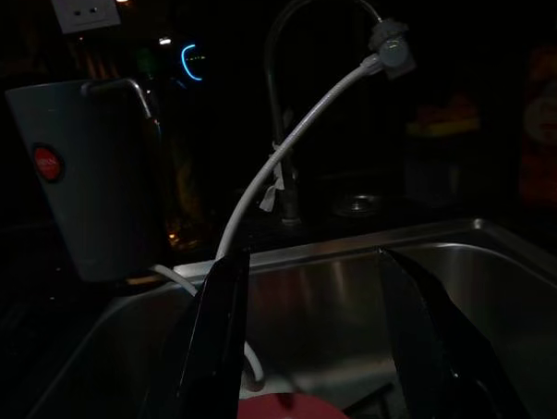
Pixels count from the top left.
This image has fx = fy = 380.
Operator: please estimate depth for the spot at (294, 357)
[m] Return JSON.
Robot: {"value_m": 0.530}
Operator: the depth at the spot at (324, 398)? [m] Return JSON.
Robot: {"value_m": 0.518}
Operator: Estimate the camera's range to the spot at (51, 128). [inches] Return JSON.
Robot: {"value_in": 16.0}
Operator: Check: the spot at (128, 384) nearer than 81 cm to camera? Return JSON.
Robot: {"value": true}
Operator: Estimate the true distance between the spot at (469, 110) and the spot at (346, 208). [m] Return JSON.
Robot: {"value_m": 0.213}
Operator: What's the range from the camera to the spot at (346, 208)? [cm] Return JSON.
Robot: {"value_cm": 56.3}
